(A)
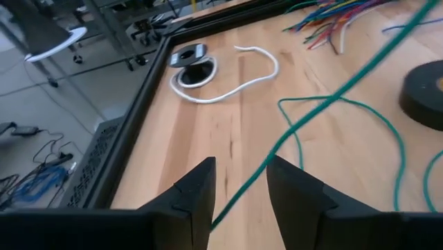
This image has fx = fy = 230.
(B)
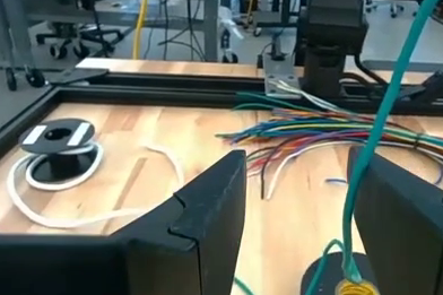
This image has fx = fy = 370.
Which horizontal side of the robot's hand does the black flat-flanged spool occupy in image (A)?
right
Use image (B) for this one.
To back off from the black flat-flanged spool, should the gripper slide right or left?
right
